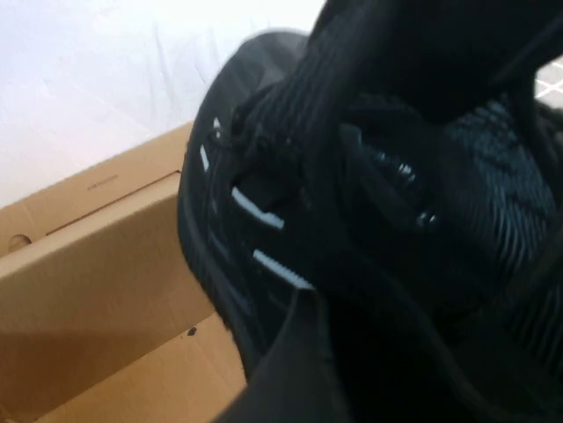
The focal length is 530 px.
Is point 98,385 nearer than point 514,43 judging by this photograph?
No

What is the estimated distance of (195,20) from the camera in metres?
0.506

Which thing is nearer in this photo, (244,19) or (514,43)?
(514,43)

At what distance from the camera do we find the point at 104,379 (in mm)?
398

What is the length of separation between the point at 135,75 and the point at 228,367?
0.281 meters

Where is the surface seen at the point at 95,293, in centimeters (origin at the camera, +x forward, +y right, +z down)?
(35.4, -12.1, 4.6)

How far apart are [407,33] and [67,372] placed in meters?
0.347

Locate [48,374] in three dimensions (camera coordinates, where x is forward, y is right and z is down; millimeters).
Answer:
(367, -156, 102)

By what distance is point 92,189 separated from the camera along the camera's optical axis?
1.711ft

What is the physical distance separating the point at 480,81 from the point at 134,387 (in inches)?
13.78

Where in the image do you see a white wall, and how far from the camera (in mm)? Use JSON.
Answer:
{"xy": [105, 79], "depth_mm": 483}

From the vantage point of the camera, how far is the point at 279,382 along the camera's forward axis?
73mm

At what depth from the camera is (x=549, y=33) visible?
10.2cm

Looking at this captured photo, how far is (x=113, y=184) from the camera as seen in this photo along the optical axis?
0.529m

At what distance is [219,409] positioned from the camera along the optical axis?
0.065 metres

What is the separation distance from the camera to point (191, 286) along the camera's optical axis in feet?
1.315

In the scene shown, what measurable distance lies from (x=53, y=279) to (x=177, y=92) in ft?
0.866

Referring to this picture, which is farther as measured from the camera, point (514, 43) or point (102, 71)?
point (102, 71)
